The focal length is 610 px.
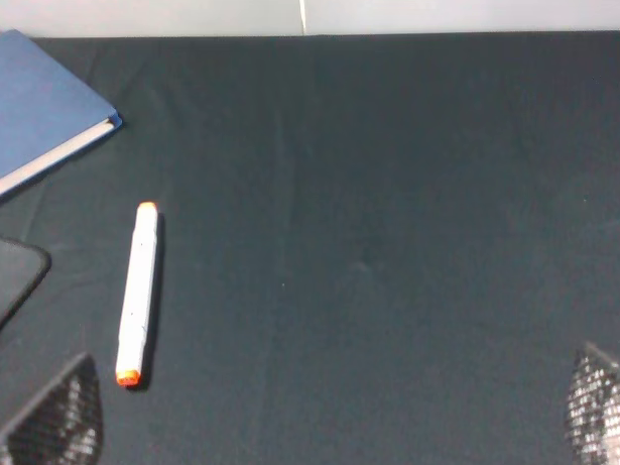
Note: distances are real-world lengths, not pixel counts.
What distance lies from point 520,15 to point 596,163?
20.7 centimetres

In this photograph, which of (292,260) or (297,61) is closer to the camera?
(292,260)

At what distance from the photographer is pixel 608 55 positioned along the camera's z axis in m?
0.594

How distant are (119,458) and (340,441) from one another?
0.435 feet

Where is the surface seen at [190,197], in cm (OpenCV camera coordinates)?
(-10.1, -3.0, 51.0)

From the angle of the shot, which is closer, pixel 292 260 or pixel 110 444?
pixel 110 444

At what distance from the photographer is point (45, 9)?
2.168 feet

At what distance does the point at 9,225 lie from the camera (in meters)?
0.504

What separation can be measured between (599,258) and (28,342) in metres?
0.405

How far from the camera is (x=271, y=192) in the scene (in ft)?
1.660

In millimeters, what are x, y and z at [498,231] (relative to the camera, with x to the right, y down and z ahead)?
(142, -1, 459)

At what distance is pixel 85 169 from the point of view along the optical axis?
542 mm

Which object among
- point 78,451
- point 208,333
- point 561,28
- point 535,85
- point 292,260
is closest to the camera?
point 78,451

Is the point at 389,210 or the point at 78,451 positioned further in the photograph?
the point at 389,210

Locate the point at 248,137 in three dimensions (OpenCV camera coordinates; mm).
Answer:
(-56, -86, 555)

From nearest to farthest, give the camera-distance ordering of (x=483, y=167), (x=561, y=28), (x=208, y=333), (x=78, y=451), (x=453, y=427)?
(x=78, y=451) → (x=453, y=427) → (x=208, y=333) → (x=483, y=167) → (x=561, y=28)

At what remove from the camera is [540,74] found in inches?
22.99

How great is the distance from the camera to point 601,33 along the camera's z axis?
619 millimetres

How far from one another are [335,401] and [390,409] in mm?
34

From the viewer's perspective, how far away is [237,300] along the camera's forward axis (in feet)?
1.430

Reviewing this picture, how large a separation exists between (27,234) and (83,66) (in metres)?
0.240

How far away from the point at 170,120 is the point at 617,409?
527mm

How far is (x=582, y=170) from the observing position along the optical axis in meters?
0.494
